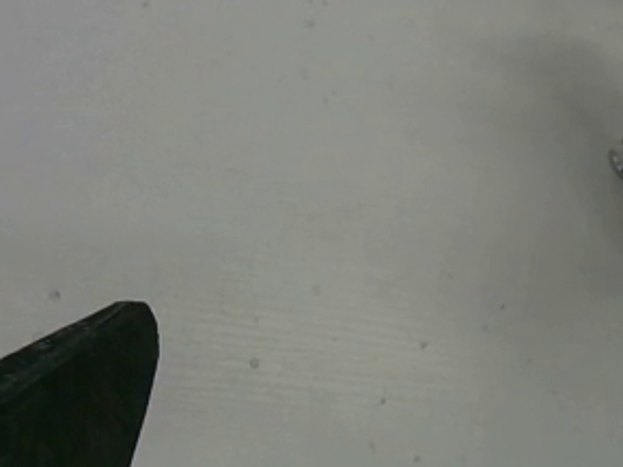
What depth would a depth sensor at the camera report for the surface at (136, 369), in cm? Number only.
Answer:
14.8
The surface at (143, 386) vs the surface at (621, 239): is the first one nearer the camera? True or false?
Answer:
True.
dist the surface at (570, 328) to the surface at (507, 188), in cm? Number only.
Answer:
8.4
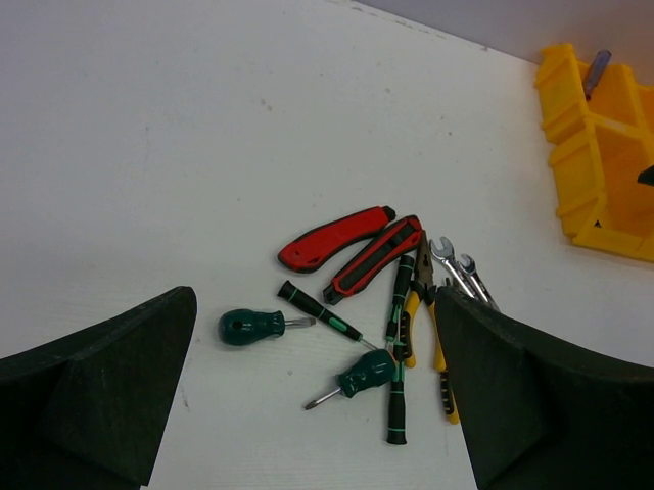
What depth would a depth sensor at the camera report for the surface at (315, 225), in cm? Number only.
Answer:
44.5
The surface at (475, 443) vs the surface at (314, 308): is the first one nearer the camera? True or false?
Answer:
True.
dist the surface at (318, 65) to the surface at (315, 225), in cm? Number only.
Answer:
23.3
